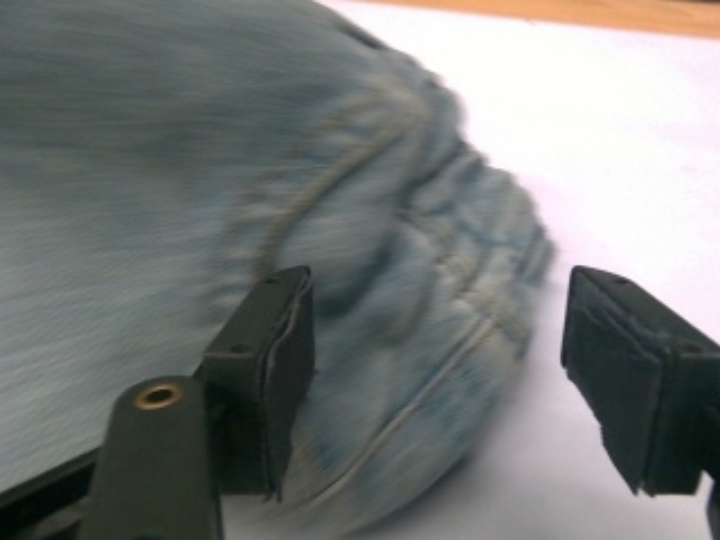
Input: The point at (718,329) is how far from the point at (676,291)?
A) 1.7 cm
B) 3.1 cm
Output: A
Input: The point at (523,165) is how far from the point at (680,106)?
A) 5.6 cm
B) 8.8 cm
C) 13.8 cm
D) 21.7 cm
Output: B
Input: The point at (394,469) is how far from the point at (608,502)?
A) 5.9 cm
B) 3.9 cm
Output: A
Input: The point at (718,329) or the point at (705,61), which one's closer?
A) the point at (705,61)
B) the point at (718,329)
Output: B
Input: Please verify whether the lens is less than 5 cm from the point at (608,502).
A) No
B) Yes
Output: A
